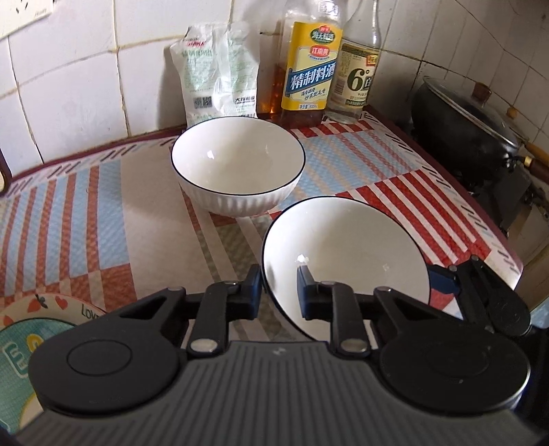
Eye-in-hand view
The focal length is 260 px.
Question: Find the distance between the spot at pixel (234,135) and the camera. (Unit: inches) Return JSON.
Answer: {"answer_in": 10.1}

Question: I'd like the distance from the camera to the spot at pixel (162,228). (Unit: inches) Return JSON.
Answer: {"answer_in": 8.7}

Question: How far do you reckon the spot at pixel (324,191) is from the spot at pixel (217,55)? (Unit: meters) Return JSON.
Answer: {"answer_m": 0.215}

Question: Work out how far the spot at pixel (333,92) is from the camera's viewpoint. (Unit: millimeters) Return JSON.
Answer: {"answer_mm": 373}

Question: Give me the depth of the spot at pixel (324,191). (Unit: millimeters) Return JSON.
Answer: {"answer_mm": 282}

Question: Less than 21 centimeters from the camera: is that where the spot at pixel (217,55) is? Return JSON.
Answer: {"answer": false}

